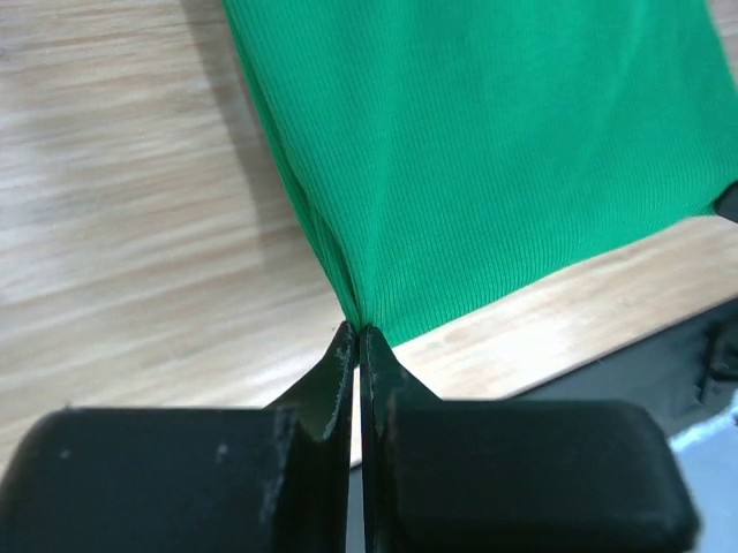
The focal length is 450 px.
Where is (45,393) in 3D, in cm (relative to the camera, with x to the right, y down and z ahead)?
(-11.2, 3.9, 15.4)

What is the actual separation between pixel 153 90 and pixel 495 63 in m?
0.11

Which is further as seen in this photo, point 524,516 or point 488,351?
point 488,351

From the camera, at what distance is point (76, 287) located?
0.14 metres

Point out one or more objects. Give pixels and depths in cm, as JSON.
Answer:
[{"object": "desk", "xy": [117, 255], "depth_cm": 14.6}]

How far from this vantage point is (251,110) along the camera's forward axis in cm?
14.5

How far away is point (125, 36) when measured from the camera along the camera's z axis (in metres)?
0.12

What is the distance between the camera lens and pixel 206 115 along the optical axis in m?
0.14

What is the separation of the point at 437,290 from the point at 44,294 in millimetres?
127

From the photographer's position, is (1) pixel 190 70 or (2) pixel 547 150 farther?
(2) pixel 547 150

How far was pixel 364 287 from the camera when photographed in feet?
0.47

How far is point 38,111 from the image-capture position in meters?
0.12

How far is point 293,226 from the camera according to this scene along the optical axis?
16.5 cm

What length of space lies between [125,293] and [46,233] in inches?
1.14

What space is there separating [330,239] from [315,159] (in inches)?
0.96

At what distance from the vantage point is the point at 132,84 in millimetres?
130

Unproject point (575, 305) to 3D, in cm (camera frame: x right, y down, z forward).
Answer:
(11.1, 1.4, 24.3)

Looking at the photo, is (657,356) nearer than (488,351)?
No
